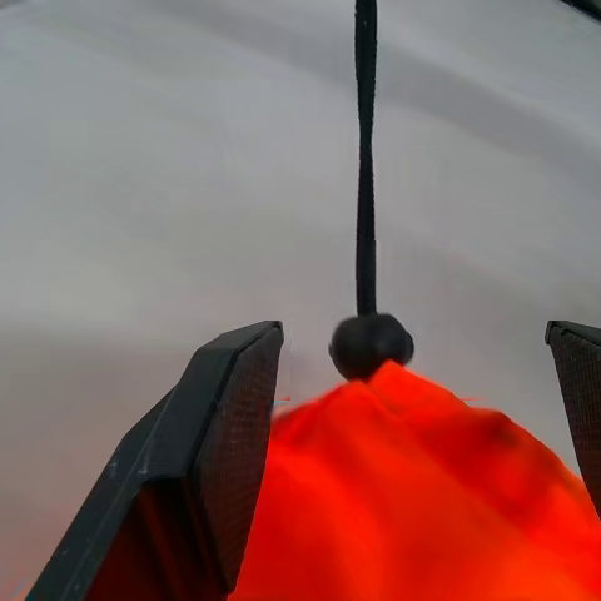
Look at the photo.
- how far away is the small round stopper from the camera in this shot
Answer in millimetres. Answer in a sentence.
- It's roughly 109 millimeters from the lens.
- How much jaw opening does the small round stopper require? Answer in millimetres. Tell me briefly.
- 18 millimeters or so.
